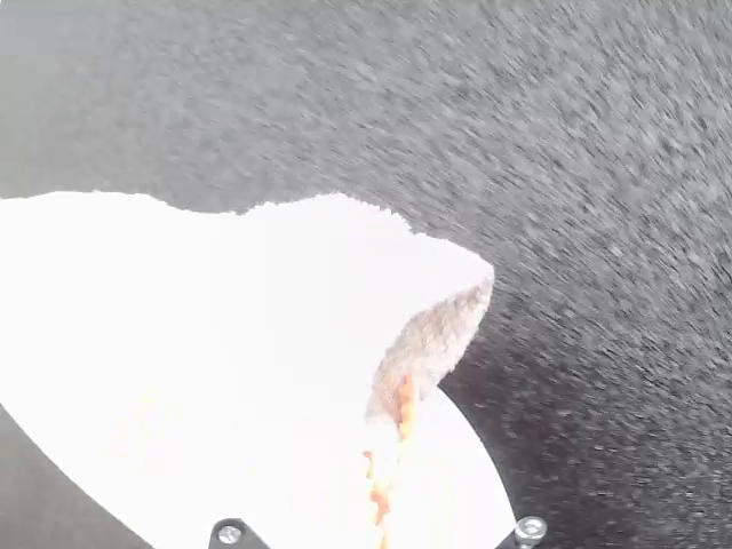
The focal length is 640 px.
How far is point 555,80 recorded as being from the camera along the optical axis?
155mm

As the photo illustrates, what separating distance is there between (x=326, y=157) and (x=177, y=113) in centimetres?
9.4

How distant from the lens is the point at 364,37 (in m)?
0.195

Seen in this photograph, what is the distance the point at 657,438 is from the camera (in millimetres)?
131

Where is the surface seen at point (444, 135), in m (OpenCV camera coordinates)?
(0.020, -0.042, 0.174)

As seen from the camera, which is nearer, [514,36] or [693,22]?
[693,22]

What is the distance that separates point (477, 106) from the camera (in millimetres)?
168

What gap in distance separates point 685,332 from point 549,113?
2.63 inches

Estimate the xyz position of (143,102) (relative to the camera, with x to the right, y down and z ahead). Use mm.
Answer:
(-110, -88, 272)

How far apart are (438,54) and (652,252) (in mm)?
87

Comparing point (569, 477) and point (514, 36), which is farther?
point (514, 36)

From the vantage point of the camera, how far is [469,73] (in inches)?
6.72

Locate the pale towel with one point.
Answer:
(228, 309)

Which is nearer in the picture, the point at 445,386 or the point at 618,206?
the point at 618,206

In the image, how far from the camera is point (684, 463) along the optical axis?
126mm

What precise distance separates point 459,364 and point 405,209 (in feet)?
0.150

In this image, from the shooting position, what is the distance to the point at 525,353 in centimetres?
15.3

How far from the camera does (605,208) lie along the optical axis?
14.4 cm
